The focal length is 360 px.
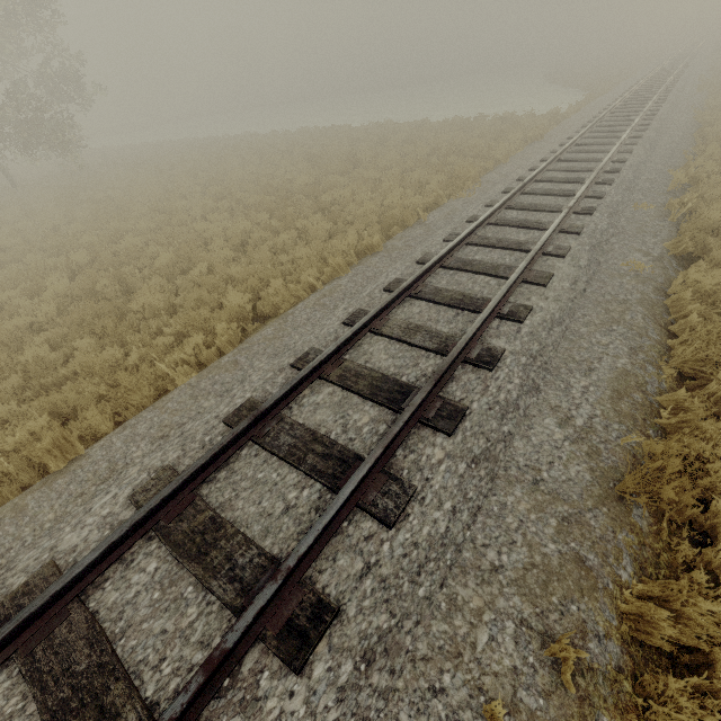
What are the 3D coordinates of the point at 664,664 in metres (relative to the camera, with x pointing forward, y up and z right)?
(2.84, -2.39, 2.39)

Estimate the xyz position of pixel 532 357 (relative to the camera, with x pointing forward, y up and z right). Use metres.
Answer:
(4.88, 0.04, 2.33)

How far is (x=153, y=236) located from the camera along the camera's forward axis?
1218cm

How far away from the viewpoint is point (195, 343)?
21.5ft

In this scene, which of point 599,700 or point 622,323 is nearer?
point 599,700

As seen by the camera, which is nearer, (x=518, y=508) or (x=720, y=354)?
(x=518, y=508)

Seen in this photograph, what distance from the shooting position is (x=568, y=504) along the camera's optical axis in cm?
341

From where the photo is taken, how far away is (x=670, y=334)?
5.46 metres

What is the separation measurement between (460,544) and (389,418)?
5.00 feet

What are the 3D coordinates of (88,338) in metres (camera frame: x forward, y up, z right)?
(6.89, 0.42, -5.20)

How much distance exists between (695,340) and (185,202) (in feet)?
53.3

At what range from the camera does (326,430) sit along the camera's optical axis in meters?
4.24

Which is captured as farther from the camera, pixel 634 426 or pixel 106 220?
pixel 106 220

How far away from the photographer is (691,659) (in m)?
2.82

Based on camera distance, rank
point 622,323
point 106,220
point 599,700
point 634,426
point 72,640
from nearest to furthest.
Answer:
point 599,700 < point 72,640 < point 634,426 < point 622,323 < point 106,220

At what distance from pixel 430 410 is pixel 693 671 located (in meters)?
2.91

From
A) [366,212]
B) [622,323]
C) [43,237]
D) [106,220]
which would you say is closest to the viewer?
[622,323]

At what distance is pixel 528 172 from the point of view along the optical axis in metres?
11.5

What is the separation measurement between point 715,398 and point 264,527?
5.58 meters

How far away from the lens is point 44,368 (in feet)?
22.6

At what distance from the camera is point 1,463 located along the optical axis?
4.98m
